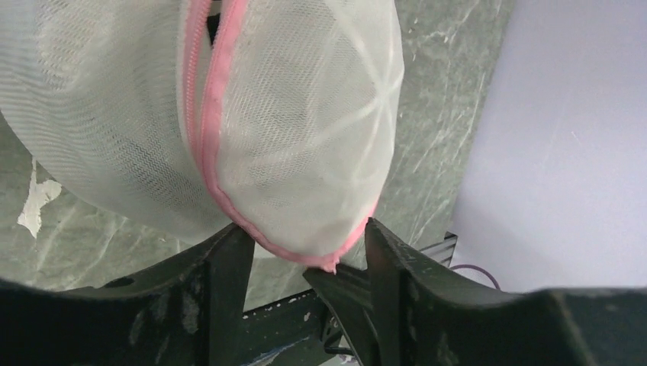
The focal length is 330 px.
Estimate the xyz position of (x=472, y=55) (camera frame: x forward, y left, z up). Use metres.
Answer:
(0.489, -0.224, 0.194)

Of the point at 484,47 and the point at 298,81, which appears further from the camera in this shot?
the point at 484,47

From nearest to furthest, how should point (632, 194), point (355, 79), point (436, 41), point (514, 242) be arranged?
point (355, 79) → point (436, 41) → point (632, 194) → point (514, 242)

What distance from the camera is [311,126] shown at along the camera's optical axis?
0.133 m

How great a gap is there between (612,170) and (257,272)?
0.553m

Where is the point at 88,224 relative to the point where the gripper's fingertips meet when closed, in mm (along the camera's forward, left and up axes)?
(50, 137, -7)

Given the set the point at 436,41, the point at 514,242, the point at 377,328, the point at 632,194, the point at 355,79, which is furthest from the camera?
the point at 514,242

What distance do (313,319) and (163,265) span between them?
342 mm

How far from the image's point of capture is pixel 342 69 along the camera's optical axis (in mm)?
131

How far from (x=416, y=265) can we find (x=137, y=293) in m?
0.067

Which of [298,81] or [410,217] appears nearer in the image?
[298,81]

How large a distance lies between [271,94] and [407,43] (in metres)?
0.299

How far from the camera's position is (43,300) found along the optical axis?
1.56 inches

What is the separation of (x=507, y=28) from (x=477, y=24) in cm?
16.9

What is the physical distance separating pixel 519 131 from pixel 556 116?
0.197 feet

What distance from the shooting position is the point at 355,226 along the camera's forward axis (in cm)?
17.3

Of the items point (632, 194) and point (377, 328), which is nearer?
point (377, 328)

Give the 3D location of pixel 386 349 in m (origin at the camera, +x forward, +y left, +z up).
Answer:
(0.097, -0.019, -0.049)

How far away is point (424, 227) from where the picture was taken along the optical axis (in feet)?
1.818

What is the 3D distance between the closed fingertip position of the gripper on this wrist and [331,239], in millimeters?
21

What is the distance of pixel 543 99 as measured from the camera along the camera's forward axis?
0.562 metres

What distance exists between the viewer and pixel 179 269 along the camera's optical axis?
0.085m

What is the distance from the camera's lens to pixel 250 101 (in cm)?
11.8

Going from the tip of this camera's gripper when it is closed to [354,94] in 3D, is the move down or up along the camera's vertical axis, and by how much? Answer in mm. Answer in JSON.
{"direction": "up", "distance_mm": 56}

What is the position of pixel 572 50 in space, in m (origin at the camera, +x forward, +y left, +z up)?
(0.531, -0.408, 0.219)

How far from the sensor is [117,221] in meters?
0.210

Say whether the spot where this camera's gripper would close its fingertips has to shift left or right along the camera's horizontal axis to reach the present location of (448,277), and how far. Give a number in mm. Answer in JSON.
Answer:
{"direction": "right", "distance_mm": 37}
